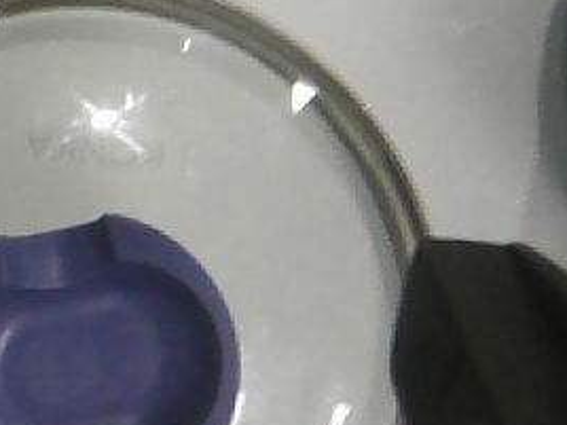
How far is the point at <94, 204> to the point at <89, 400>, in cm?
5.9 centimeters.
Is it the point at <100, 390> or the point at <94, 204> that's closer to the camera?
The point at <100, 390>.
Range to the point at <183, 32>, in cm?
25.0 centimeters.
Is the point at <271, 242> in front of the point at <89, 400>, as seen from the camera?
Nope.
